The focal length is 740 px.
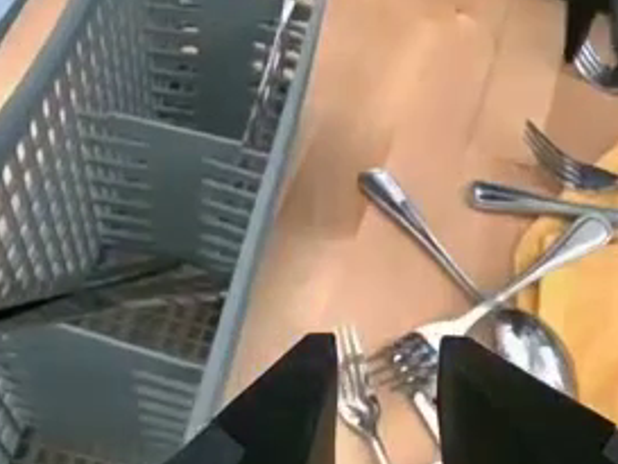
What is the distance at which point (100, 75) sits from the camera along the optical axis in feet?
1.067

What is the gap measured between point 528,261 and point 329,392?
1.211 feet

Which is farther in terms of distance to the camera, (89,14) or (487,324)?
(487,324)

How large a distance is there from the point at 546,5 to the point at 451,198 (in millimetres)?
220

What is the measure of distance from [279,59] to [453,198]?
0.157 m

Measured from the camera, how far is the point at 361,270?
41.9 cm

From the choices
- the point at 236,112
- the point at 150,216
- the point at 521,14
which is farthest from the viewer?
the point at 521,14

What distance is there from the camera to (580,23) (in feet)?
1.266

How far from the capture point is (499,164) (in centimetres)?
48.0

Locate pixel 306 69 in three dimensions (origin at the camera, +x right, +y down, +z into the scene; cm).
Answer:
(-0.1, -7.1, 32.2)

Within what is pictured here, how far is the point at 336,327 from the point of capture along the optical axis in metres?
0.397

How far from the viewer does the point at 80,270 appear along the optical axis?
13.92 inches

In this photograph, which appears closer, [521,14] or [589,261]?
[589,261]

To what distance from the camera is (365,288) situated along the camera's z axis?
16.23 inches

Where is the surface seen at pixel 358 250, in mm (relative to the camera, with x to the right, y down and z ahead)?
(29, 11, 427)

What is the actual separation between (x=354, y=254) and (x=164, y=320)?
115mm

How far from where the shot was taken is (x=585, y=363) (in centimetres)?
39.6

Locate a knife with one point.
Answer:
[21, 293]
